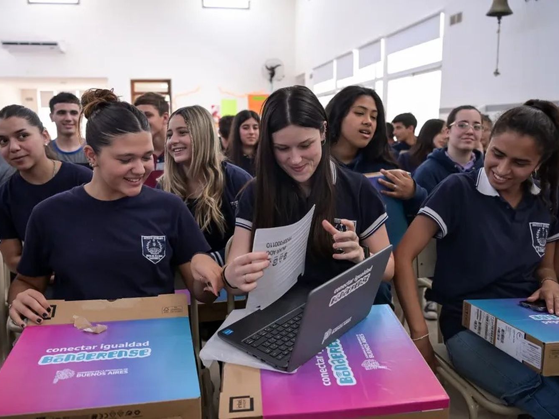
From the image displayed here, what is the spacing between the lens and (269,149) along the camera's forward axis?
1.27 meters

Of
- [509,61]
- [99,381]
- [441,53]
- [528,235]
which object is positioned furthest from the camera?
[441,53]

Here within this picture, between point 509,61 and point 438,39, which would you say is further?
point 438,39

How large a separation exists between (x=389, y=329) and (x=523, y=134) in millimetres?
789

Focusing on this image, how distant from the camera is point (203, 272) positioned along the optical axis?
3.91 ft

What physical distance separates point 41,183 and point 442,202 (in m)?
1.59

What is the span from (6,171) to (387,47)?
4985mm

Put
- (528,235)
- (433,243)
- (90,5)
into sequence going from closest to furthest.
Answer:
(528,235), (433,243), (90,5)

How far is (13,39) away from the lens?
9182 mm

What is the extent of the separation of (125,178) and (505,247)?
1.18 metres

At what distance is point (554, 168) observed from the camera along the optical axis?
4.84ft

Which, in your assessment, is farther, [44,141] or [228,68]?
[228,68]

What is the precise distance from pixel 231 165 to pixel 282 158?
0.89 meters

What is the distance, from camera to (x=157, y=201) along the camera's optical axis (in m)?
1.30

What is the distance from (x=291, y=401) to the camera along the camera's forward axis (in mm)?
749

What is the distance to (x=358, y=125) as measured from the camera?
6.13 feet

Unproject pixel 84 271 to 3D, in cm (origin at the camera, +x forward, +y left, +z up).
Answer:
(121, 53, -17)

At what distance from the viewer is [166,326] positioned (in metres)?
0.99

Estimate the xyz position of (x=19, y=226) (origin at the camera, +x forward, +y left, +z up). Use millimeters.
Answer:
(1726, 1014, -68)

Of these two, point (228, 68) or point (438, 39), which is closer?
point (438, 39)

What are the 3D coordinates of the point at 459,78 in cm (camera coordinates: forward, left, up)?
(448, -182, 132)

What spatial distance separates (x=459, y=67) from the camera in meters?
4.47

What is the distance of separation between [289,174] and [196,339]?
573 millimetres
